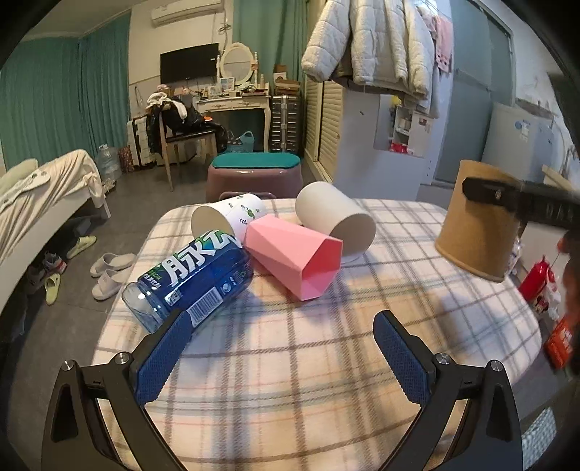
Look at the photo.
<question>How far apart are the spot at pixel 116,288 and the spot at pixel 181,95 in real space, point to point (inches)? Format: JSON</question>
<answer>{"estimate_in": 90}</answer>
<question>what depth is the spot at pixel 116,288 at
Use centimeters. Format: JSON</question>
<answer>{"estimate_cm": 82}</answer>
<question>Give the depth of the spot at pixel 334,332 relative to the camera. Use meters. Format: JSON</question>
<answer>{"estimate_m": 0.19}</answer>
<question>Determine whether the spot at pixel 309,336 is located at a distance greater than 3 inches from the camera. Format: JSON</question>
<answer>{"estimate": true}</answer>
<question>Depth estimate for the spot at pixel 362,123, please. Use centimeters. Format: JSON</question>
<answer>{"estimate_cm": 101}</answer>
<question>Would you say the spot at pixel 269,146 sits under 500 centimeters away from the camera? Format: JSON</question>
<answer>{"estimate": true}</answer>
